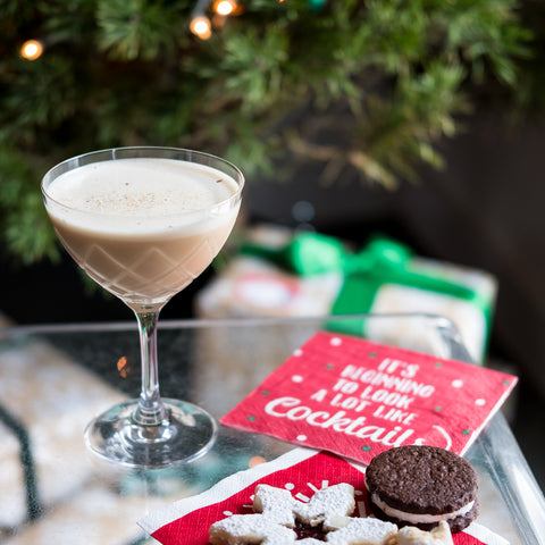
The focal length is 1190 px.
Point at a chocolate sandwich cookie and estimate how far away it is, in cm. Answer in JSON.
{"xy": [422, 487], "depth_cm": 48.8}
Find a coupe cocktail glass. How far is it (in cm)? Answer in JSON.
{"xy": [144, 270], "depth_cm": 51.4}
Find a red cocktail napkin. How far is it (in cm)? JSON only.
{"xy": [370, 400], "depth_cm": 58.2}
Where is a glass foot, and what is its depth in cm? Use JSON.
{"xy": [152, 439], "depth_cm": 55.6}
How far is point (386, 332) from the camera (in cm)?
65.5
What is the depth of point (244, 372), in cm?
62.0
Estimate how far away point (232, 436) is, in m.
0.561
